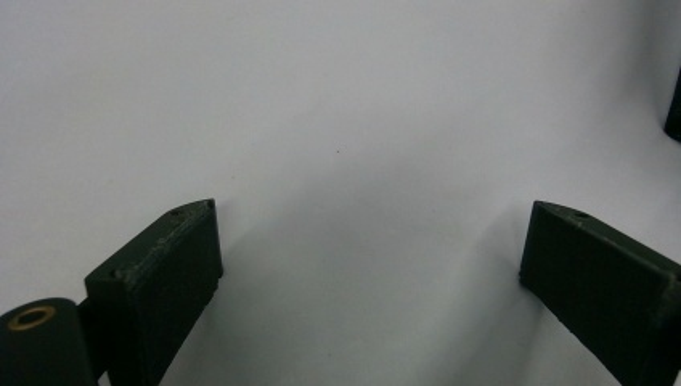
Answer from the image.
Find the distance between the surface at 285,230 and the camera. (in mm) approx. 94 mm
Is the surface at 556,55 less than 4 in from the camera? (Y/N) N
